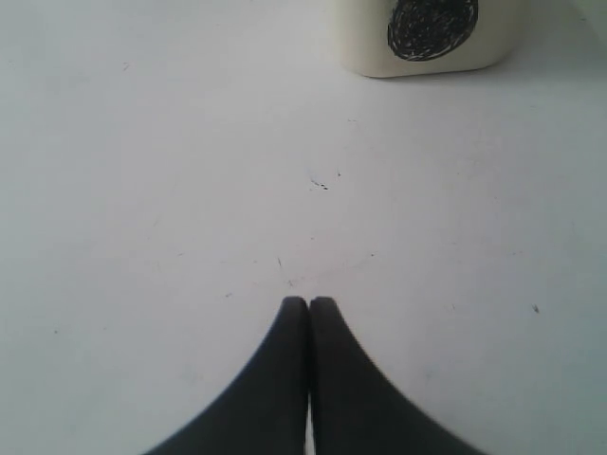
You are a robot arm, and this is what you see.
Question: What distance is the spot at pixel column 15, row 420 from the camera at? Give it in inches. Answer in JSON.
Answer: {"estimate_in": 8.9}

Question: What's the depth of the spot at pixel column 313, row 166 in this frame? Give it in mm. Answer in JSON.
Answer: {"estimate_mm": 339}

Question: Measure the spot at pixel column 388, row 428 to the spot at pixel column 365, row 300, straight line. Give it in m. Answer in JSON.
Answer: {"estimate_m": 0.195}

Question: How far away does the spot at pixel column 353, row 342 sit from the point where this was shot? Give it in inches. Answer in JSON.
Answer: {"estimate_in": 3.6}

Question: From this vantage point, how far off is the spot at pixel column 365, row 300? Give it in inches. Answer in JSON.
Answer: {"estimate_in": 10.1}

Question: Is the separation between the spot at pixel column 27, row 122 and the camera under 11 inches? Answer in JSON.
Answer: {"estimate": false}

